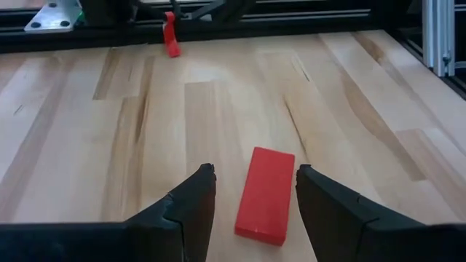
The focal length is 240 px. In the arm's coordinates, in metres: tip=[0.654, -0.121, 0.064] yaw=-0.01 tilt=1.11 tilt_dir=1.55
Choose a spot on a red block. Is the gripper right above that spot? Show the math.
Red block: pixel (261, 225)
Going straight down, the gripper lands at: (250, 217)
Gap right in the picture ~ 0.007 m
Gap up in the picture ~ -0.005 m
Picture right, in the arm's axes = (cos(yaw), sin(yaw)) = (cos(-0.01), sin(-0.01)) = (1.000, -0.010)
Picture up, in the arm's axes = (-sin(yaw), cos(yaw)) = (0.010, 1.000)
Move = gap right * picture right + gap up * picture up = 0.007 * (1.000, -0.010) + (-0.005) * (0.010, 1.000) = (0.007, -0.005) m
Goal = tip + move = (0.654, -0.121) + (0.007, -0.005) = (0.661, -0.126) m
Distance to move = sqrt(0.007**2 + (-0.005)**2) = 0.009 m
Lined up (within 0.02 m)? 0.009 < 0.02, so yes
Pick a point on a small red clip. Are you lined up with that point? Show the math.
Small red clip: pixel (173, 49)
Going straight down, the gripper lands at: (250, 217)
Gap right in the picture ~ -0.080 m
Gap up in the picture ~ 0.193 m
Picture right, in the arm's axes = (cos(yaw), sin(yaw)) = (cos(-0.01), sin(-0.01)) = (1.000, -0.010)
Picture up, in the arm's axes = (-sin(yaw), cos(yaw)) = (0.010, 1.000)
Move = gap right * picture right + gap up * picture up = -0.080 * (1.000, -0.010) + 0.193 * (0.010, 1.000) = (-0.078, 0.194) m
Goal = tip + move = (0.654, -0.121) + (-0.078, 0.194) = (0.576, 0.073) m
Distance to move = sqrt((-0.078)**2 + 0.194**2) = 0.209 m
Lined up (within 0.02 m)? 0.209 >= 0.02, so no
